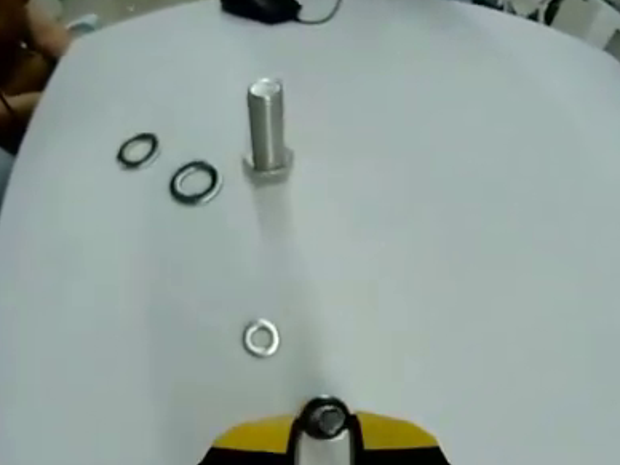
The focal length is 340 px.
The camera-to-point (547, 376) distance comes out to 16 centimeters.
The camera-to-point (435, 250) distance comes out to 20 centimeters.
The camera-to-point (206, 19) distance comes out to 34 centimeters.
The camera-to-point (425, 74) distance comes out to 30 centimeters.
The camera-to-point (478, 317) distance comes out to 18 centimeters.
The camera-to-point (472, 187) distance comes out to 23 centimeters.
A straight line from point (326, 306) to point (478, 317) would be 9 centimeters long.
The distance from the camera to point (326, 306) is 18 centimeters.
